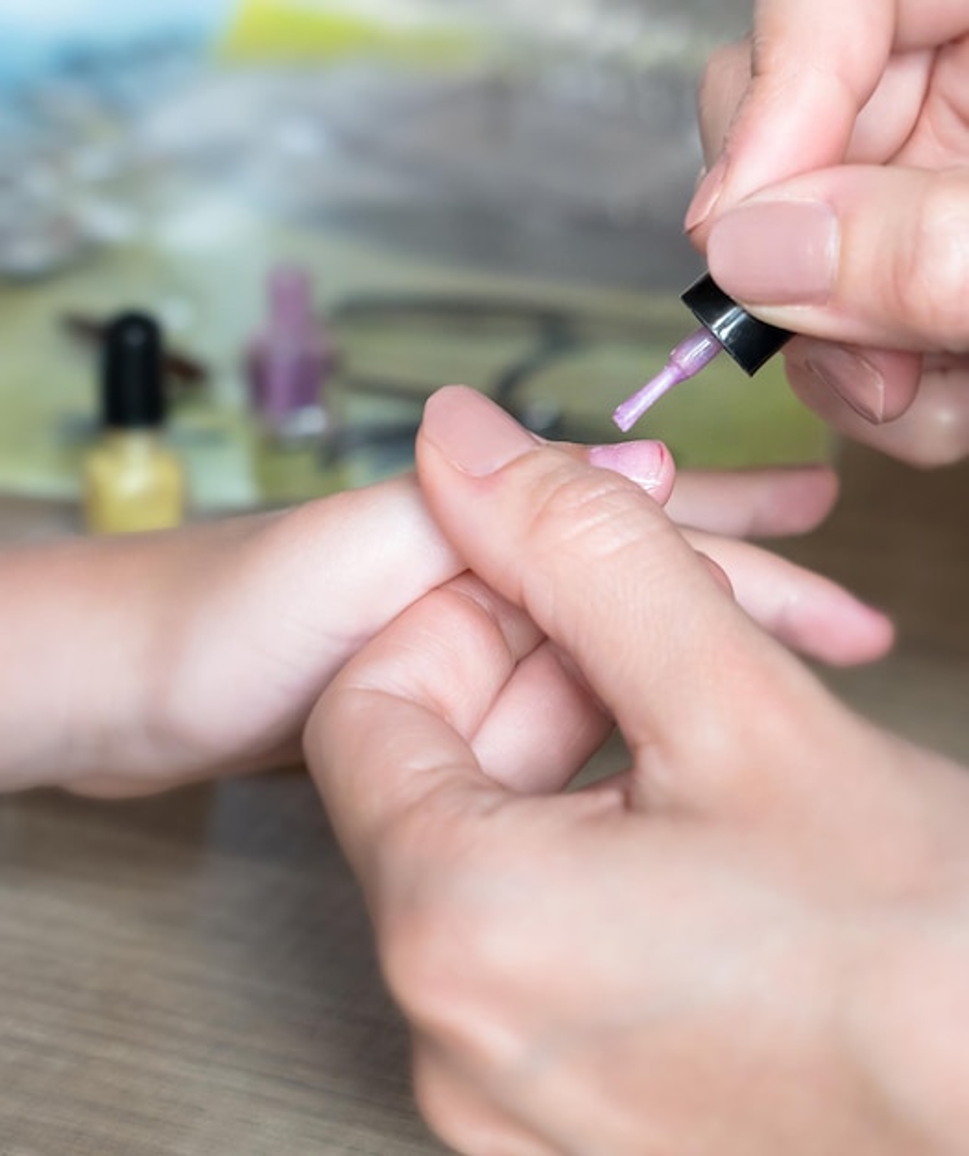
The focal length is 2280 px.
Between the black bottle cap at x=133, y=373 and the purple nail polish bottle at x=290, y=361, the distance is 3.4 inches.
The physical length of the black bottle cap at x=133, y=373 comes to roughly 1.2 inches.
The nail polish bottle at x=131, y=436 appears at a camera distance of 23.4 inches.
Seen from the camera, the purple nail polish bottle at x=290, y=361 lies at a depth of 26.5 inches.
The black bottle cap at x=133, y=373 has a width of 0.6 inches.
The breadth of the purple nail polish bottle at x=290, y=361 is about 1.0 inches.
